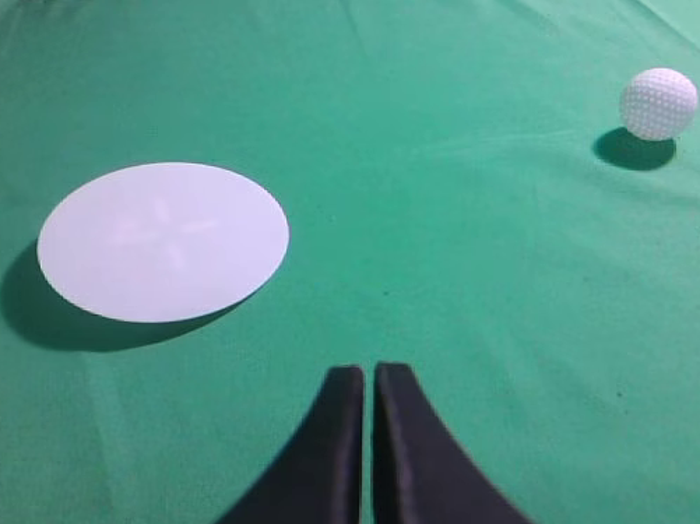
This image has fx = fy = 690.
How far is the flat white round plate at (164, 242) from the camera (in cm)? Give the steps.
Actual size ~ 12.0 cm
Edges: (37, 242), (288, 242)
Apparent size = 288 - 37 = 251 px
Distance from the camera = focal length * actual size / apparent size = 690 * 12.0 / 251 = 33.0 cm
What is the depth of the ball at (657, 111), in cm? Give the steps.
Actual size ~ 3.8 cm
Edges: (655, 140), (662, 69)
Apparent size = sqrt((662 - 655)**2 + (140 - 69)**2) = 71 px
Distance from the camera = focal length * actual size / apparent size = 690 * 3.8 / 71 = 36.9 cm
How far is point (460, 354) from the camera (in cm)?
28.6
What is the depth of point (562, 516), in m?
0.231
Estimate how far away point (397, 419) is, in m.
0.095
